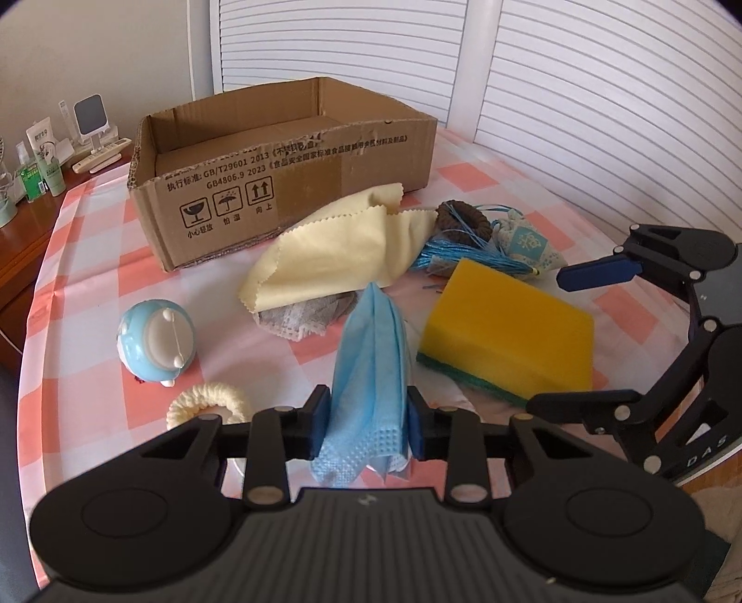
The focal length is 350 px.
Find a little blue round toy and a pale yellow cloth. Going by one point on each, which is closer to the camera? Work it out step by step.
Little blue round toy: pixel (156, 340), depth ≈ 14.8 cm
Pale yellow cloth: pixel (356, 241), depth ≈ 20.9 cm
Depths: 14.8 < 20.9
Closer to the camera: little blue round toy
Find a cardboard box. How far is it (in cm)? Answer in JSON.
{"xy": [225, 170], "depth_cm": 19.9}
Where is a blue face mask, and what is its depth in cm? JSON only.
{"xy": [367, 432], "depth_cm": 12.7}
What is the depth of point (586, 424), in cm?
12.0
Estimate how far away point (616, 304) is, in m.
0.237
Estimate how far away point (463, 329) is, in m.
0.173
